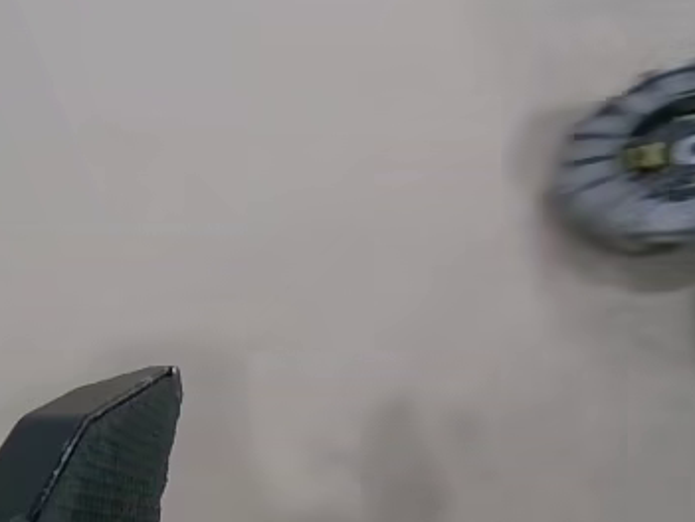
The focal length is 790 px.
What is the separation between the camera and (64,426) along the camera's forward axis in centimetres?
7.5

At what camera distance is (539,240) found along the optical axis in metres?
0.255

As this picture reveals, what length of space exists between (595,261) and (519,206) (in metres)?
0.034

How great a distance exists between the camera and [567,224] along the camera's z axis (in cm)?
25.6

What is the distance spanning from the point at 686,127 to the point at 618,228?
42 mm

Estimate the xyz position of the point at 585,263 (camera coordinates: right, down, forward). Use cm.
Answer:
(7.4, 0.1, 24.4)

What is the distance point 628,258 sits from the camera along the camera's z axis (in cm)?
24.1

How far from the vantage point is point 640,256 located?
24.1 cm

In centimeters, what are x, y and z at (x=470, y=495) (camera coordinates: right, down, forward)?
(3.3, 6.3, 20.5)

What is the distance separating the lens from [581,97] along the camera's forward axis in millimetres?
284

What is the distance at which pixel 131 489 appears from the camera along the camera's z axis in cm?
8.5

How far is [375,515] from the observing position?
0.686 ft

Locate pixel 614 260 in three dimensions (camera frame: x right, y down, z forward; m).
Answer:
(0.083, 0.000, 0.242)

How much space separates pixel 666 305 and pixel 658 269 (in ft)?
0.045

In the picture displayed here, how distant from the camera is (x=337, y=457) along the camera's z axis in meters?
0.222
